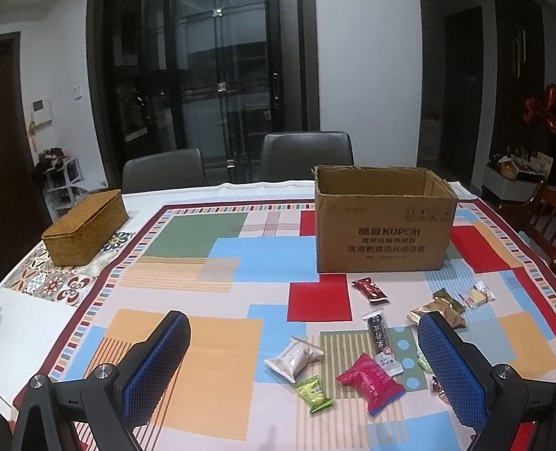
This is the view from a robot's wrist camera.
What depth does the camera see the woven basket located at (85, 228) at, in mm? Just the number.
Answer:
560
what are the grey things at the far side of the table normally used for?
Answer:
Sitting on
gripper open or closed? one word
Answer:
Open
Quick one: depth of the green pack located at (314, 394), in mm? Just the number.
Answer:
268
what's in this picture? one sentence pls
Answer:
A gripper's two blue-padded jaws reach over a table with a colourful patchwork-patterned cloth, where small snack-like packets lie in front of an open cardboard box.
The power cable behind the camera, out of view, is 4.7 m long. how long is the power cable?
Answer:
4.7 m
